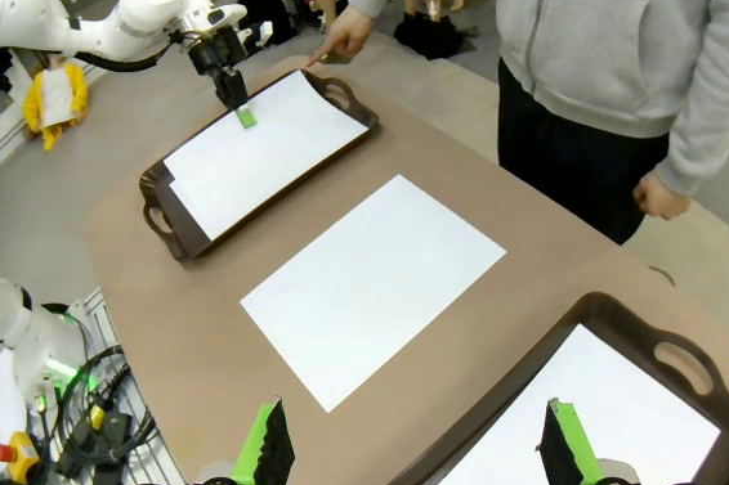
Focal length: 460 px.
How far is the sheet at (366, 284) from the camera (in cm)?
60.7
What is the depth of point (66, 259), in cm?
206.2
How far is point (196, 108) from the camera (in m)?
2.530
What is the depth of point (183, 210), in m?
0.714
